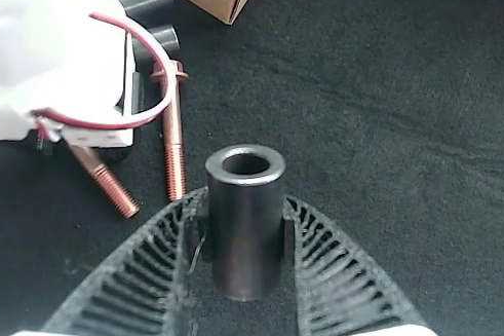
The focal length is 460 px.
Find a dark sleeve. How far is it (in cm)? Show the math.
Location: (244, 236)
Opposite edges: (245, 144), (245, 301)
Apparent size = 301 - 144 = 157 px
Actual size ≈ 4.3 cm
Distance from the camera = focal length * actual size / apparent size = 460 * 4.3 / 157 = 12.6 cm
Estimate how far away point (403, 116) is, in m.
0.31
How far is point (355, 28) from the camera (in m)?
0.32
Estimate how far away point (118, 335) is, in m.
0.08
